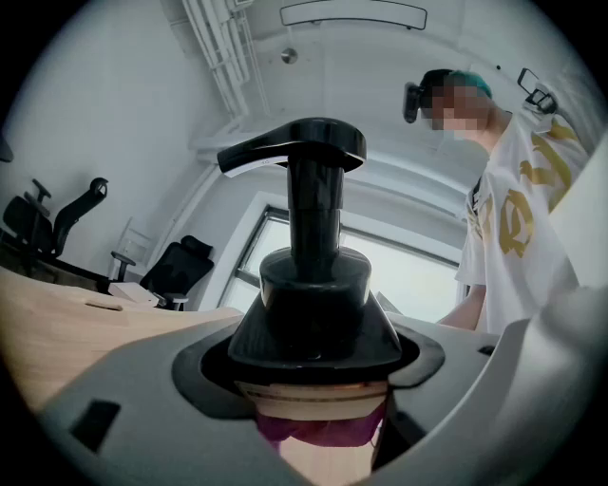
**Depth reading at the point at column 275, row 176, in metres?**
1.55

**Depth reading at the point at column 388, row 156, in metres?**
0.86

**Depth reading at the point at column 358, row 226, in metres?**
1.47

**Depth reading at the point at column 441, row 243, in metres?**
1.10

**Depth reading at the point at column 231, row 134, in metres?**
1.18

**Depth reading at the point at column 182, row 196, in metres?**
1.50

**So is the point at column 226, row 146 further from the camera than 2.4 metres, would you say? Reply YES or NO.**
NO

